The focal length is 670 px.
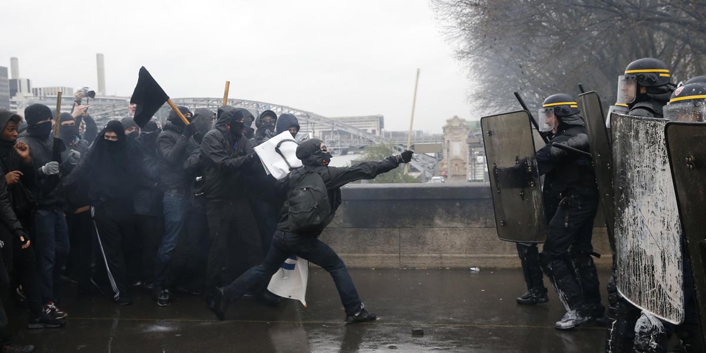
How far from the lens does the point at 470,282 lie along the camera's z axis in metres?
6.89

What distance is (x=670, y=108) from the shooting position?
343 cm

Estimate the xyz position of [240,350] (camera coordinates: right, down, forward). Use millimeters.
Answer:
(-814, 1256, 4855)

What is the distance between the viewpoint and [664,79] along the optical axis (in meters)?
4.32

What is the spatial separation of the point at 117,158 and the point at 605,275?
5.01m

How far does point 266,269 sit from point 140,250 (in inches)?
82.8

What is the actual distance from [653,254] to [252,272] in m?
3.18

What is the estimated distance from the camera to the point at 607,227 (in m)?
4.50

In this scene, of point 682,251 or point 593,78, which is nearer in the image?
point 682,251

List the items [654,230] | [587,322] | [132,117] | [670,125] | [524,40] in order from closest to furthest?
[670,125]
[654,230]
[587,322]
[132,117]
[524,40]

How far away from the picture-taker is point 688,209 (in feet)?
8.72

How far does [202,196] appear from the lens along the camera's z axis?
601 cm

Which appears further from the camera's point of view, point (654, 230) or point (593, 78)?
point (593, 78)

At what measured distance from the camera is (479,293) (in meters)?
6.40

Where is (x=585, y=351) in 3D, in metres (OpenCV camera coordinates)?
(1.60, 1.20, 4.62)

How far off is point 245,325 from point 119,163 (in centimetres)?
196

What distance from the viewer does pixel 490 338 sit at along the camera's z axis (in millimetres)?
4977

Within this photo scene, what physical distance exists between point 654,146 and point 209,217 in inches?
155

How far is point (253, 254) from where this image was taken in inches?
242

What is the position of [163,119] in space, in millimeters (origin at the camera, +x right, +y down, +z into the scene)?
(-2143, -643, 7617)

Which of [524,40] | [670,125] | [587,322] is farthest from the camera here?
[524,40]

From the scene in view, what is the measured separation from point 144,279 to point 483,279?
3488mm

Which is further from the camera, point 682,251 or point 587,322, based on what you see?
point 587,322
